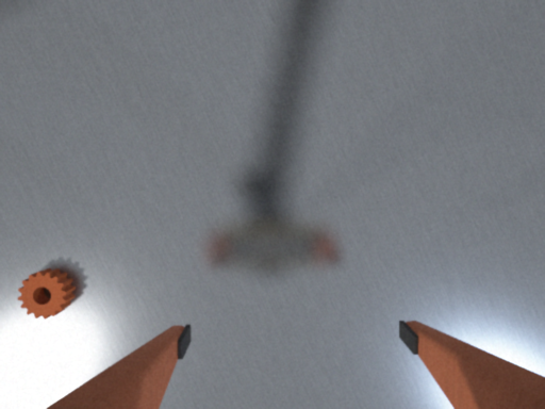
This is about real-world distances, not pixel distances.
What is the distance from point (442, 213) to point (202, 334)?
15.2 cm

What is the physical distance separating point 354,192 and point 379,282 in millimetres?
54

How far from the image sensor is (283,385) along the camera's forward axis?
0.228 m

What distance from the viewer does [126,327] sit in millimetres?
224

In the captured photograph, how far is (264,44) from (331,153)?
7.1cm

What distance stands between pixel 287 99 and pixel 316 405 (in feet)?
0.572

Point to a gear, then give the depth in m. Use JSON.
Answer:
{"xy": [38, 296], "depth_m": 0.216}

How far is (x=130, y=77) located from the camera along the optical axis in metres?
0.218

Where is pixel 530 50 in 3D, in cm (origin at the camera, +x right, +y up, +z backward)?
(14.5, 8.7, -22.5)

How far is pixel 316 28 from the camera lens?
220 millimetres

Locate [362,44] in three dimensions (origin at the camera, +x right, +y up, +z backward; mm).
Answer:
(50, 89, -221)

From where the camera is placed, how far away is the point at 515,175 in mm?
228

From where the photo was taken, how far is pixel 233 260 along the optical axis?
0.735 feet

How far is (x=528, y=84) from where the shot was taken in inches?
8.88

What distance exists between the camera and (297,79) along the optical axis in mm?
221
